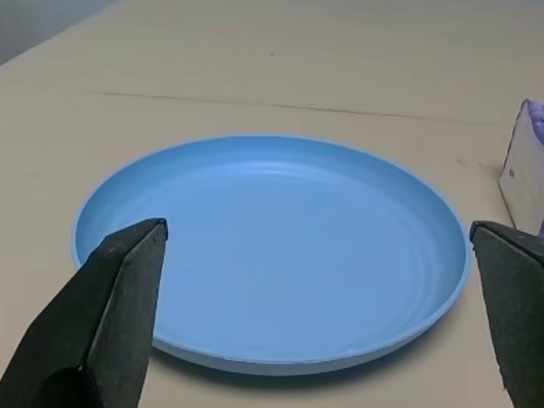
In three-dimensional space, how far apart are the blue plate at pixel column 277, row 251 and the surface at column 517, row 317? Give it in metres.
0.185 m
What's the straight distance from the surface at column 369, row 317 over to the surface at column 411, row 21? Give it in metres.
0.643 m
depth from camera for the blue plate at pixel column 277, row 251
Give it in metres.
0.279 m
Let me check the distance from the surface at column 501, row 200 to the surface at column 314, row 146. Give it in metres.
0.122 m
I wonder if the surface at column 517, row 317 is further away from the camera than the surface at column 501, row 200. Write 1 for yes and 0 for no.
0
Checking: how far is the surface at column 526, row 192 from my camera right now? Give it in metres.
0.301 m
